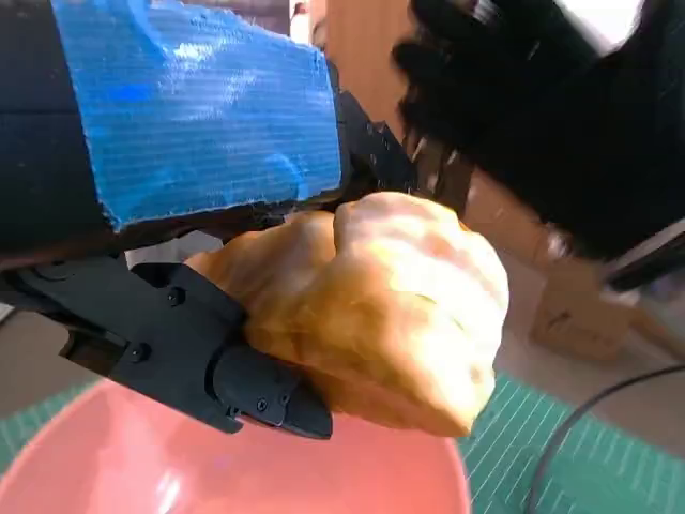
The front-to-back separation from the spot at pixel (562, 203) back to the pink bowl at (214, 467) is 3.0 in.
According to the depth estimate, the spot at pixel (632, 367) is 45.0 in from the camera.
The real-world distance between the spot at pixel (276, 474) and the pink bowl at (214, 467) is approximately 1.4 in.
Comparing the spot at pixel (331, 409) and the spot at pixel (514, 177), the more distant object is the spot at pixel (514, 177).
